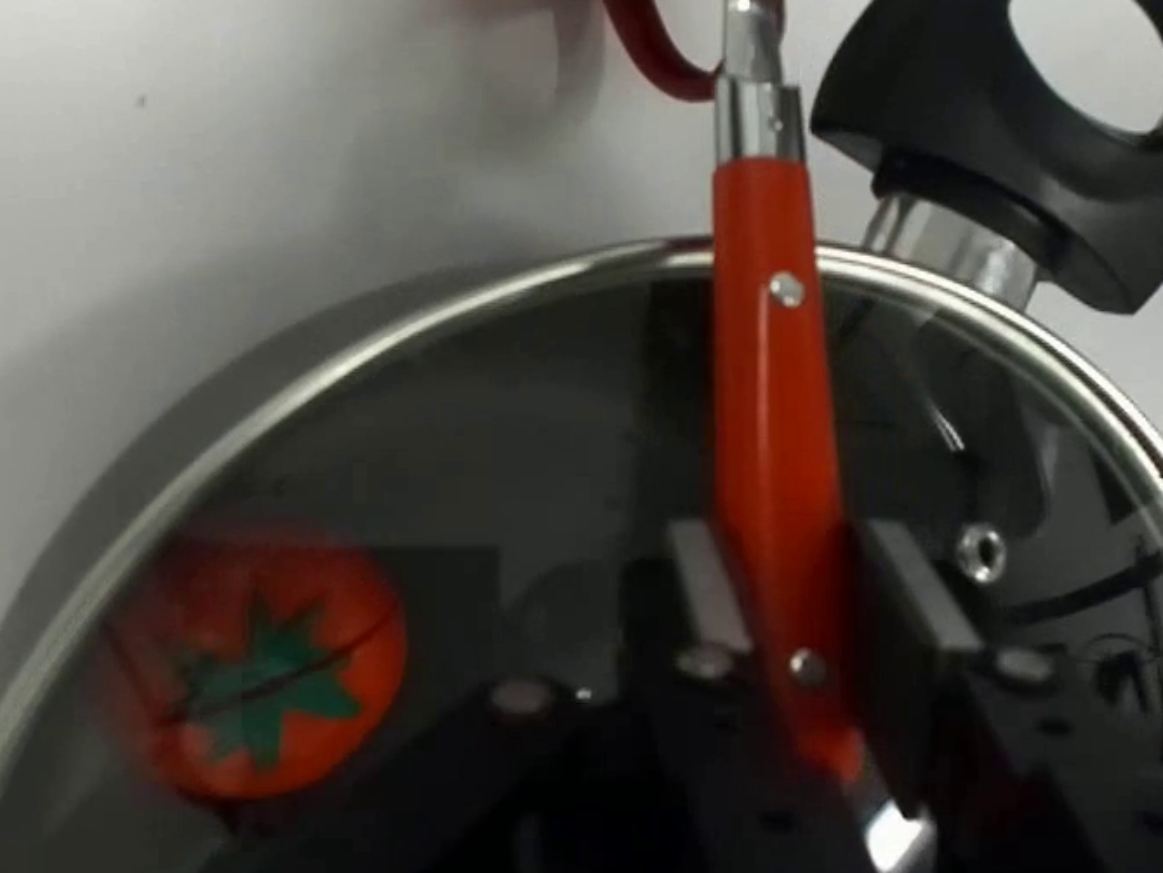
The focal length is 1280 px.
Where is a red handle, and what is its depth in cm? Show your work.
Position in the image: (783, 526)
Edge pixels: (715, 477), (836, 465)
Size in the image = sqrt((836 - 715)**2 + (477 - 465)**2) = 122 px
Physical size ~ 1.6 cm
Distance = focal length * physical size / size in the image = 1280 * 1.6 / 122 = 16.8 cm
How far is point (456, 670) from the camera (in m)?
0.26
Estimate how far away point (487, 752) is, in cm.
11.2
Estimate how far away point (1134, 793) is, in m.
0.10
